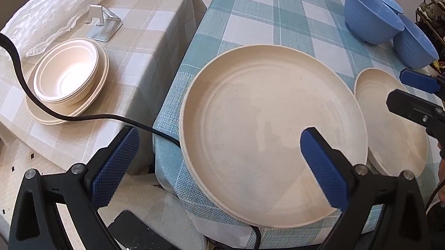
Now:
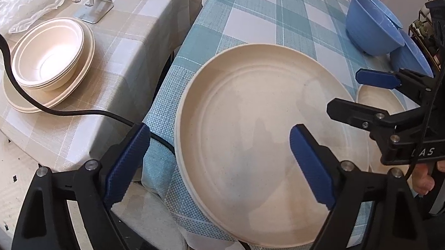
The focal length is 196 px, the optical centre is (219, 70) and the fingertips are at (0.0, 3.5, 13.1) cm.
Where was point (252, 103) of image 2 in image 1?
[251, 99]
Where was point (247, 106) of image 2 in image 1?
[247, 103]
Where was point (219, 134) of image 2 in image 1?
[221, 129]
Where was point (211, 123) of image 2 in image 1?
[212, 120]
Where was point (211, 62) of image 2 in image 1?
[209, 64]
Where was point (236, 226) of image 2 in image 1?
[243, 210]
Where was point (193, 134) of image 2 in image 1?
[197, 131]
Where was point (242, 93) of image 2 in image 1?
[242, 91]
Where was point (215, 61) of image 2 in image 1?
[213, 64]
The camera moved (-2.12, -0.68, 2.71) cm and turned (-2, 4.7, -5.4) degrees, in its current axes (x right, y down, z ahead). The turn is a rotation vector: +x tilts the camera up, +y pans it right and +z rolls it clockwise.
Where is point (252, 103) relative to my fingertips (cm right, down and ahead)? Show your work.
Match in image 1: (251, 99)
Lens distortion: small
With the camera's turn undone = (251, 99) rotated by (2, -4.7, 5.4) degrees = (232, 94)
Shift in x = 232 − 252 = -20 px
Pixels from centre = 232 − 219 = 13 px
Depth = (focal length × move right − pixels from centre × move ahead) / shift = (196 × (-2.12) − 13 × 2.71) / (-20) = (-415.52 − 35.23) / (-20) = -450.75 / (-20) = 22.5 cm
Right of the camera = (x − centre x) × depth / focal length = (252 − 219) × 22.5 / 196 = 3.8 cm
Down from the camera = (y − centre y) × depth / focal length = (103 − 70) × 22.5 / 196 = 3.8 cm
Offset = (right, down, depth) − fingertips = (3.8, 3.8, 22.5) − (0.0, 3.5, 13.1) = (3.8, 0.3, 9.4) cm
Would closing now pinch that exact spot? no
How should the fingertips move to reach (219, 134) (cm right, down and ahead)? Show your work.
Match in image 1: (221, 129)
Lens distortion: small
With the camera's turn undone = (221, 129) rotated by (2, -4.7, 5.4) degrees = (200, 121)
Shift in x = 200 − 219 = -19 px
Pixels from centre = 200 − 219 = -19 px
Depth = (focal length × move right − pixels from centre × move ahead) / shift = (196 × (-2.12) − (-19) × 2.71) / (-19) = (-415.52 − (-51.49)) / (-19) = -364.03 / (-19) = 19.2 cm
Right of the camera ≈ 0.0 cm
Down from the camera ≈ 6.6 cm
Offset = (right, down, depth) − fingertips = (0.0, 6.6, 19.2) − (0.0, 3.5, 13.1) = (0.0, 3.1, 6.1) cm
Would closing now pinch that exact spot? no
